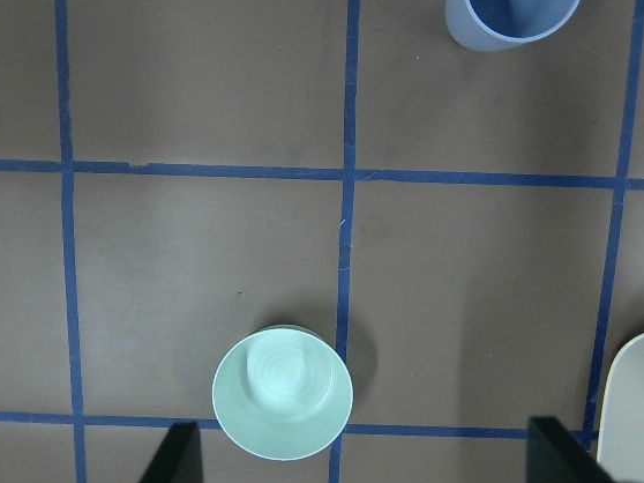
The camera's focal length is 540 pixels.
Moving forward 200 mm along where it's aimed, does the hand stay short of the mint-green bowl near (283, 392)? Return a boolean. true
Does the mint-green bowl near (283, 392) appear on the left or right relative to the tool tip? left
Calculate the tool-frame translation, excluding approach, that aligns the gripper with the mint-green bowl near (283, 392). 49 mm to the left, 117 mm down
